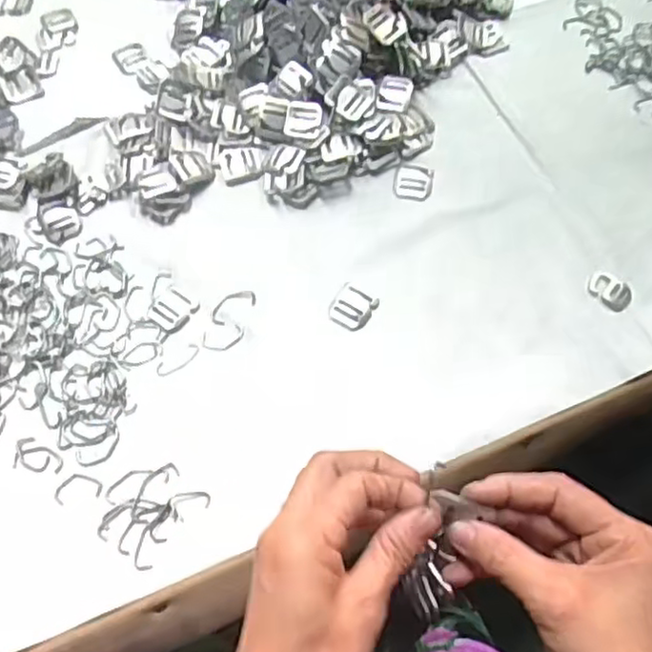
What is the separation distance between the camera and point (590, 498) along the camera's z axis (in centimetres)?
29.2

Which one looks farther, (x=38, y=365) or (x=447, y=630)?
(x=447, y=630)

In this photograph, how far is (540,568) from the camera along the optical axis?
0.282m

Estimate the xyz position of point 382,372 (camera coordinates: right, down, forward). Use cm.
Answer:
(4.2, 3.4, 49.3)

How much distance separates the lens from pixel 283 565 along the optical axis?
0.273 metres

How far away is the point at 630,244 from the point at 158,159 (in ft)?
1.299

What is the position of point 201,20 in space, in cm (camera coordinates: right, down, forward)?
(-11.8, -29.0, 63.5)

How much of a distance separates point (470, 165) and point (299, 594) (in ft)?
1.345

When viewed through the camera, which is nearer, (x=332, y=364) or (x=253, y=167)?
(x=332, y=364)

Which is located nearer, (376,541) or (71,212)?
(376,541)

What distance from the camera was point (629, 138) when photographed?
1.904 ft

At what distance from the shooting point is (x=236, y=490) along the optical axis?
0.456m

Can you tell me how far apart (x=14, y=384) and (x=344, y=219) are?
0.927ft

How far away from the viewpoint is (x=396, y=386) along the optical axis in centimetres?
48.8

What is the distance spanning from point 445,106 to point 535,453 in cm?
31.7

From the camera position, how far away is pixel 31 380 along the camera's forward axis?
1.615 ft

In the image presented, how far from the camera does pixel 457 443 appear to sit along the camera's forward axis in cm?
46.6

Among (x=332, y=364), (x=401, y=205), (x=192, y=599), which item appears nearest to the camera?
(x=192, y=599)

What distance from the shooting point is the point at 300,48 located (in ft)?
1.947

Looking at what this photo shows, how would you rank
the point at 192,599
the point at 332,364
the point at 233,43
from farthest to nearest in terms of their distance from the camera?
the point at 233,43
the point at 332,364
the point at 192,599

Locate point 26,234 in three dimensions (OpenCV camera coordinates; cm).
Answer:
(-24.8, -7.5, 55.2)

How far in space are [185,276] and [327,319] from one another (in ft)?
0.394

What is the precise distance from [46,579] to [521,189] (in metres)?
0.457
